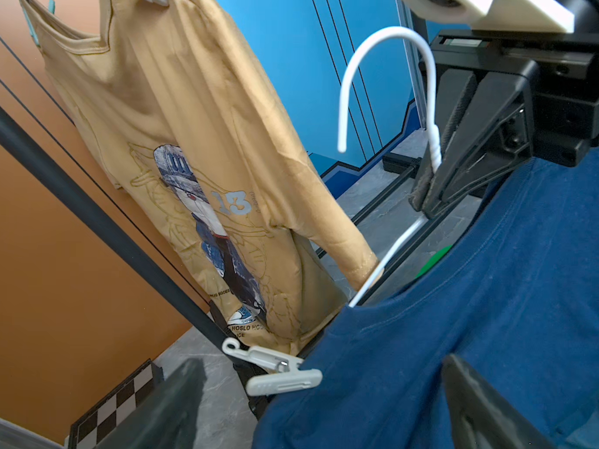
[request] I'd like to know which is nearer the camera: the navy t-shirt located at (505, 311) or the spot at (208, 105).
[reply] The navy t-shirt located at (505, 311), it seems.
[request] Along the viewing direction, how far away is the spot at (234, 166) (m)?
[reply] Roughly 0.288 m from the viewpoint.
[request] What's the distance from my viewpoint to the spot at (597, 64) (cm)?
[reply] About 11.8 cm from the camera.
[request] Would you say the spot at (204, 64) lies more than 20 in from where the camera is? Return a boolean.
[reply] False
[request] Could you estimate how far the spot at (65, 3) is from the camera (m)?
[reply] It's about 0.450 m away.
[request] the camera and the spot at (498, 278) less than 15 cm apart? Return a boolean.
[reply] False
